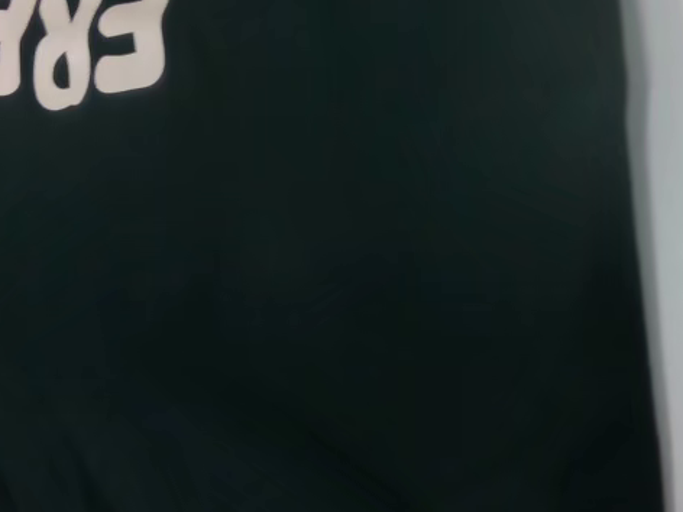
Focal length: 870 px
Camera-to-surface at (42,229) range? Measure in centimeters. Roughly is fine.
32 centimetres.

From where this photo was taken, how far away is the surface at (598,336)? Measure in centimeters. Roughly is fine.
20 centimetres.

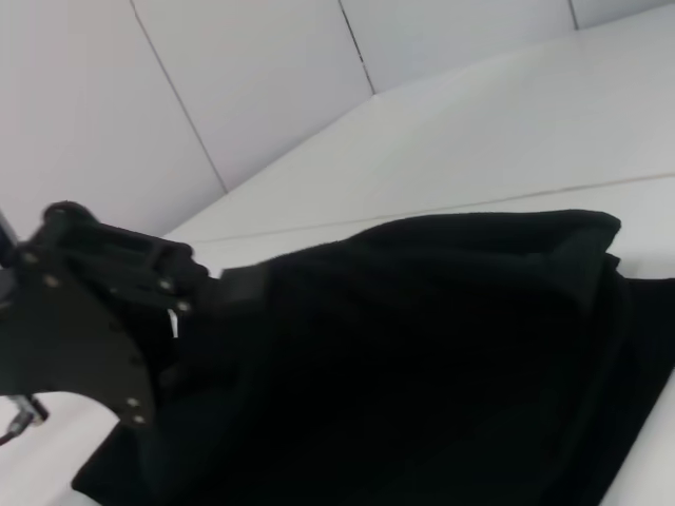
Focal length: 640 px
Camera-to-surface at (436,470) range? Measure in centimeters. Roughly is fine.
26 centimetres.

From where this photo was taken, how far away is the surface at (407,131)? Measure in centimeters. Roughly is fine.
85 centimetres.

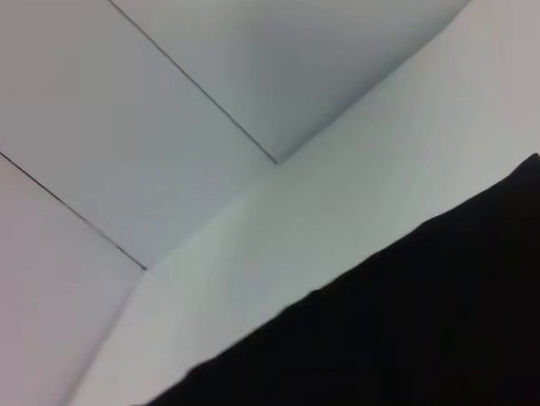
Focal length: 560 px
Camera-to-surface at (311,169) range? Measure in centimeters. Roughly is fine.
82 centimetres.

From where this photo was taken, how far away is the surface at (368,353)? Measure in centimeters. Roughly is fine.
42 centimetres.

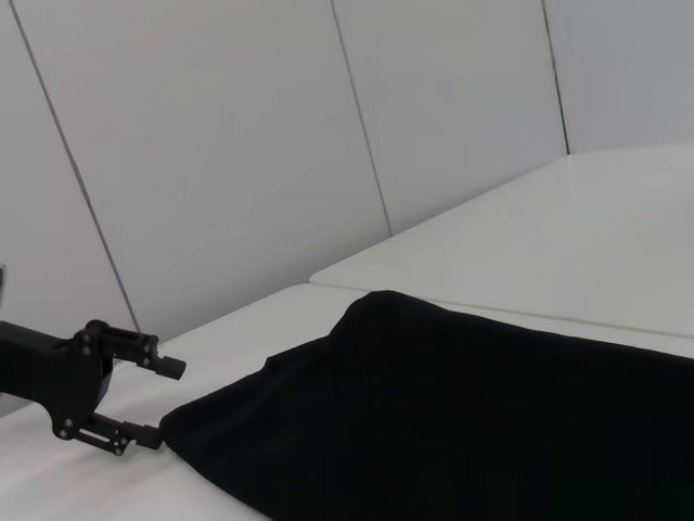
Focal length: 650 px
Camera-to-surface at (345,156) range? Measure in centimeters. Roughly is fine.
94 centimetres.

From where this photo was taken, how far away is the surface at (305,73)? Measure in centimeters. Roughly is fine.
89 centimetres.

